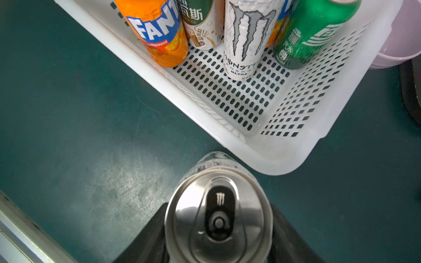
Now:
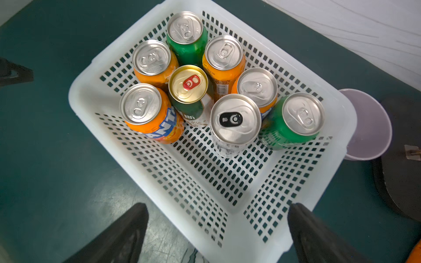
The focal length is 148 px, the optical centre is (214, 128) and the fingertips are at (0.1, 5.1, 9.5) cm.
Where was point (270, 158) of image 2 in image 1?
[288, 79]
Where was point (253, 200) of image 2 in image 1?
[271, 119]
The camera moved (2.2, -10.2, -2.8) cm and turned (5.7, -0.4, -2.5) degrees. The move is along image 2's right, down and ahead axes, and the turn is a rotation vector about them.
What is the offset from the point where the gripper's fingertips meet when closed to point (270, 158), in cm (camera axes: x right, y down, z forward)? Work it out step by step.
In image 1: (288, 79)
Lens distortion: small, but non-square pixels can throw off triangulation
Depth ~ 29.0 cm
Right of the camera ~ 11.0 cm
Down from the camera ~ 5.4 cm
From the fingertips = (right, down, depth) - fingertips = (11.0, 5.4, 29.0) - (0.1, 5.1, 9.5) = (10.9, 0.3, 19.5) cm
Is that point where the fingertips would close? no
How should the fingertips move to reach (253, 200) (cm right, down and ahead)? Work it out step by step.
In image 1: (271, 119)
Lens distortion: small, but non-square pixels can throw off triangulation
Depth ~ 26.0 cm
Right of the camera ~ 6.8 cm
Down from the camera ~ 11.7 cm
From the fingertips = (right, down, depth) - fingertips = (6.8, 11.7, 26.0) - (0.1, 5.1, 9.5) = (6.7, 6.6, 16.5) cm
Is that point where the fingertips would close? no
